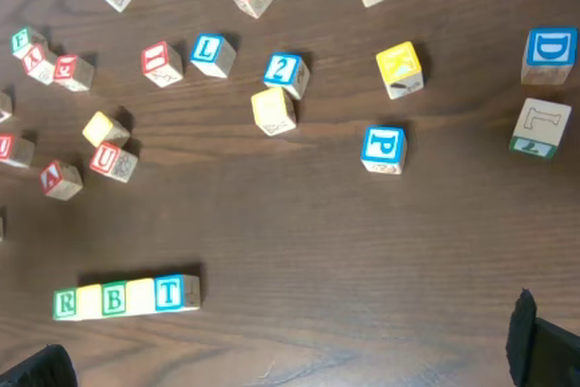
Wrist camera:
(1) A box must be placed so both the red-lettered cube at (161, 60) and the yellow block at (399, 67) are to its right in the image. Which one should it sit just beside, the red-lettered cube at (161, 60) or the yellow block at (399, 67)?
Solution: the red-lettered cube
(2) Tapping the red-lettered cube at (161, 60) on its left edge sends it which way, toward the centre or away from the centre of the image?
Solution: toward the centre
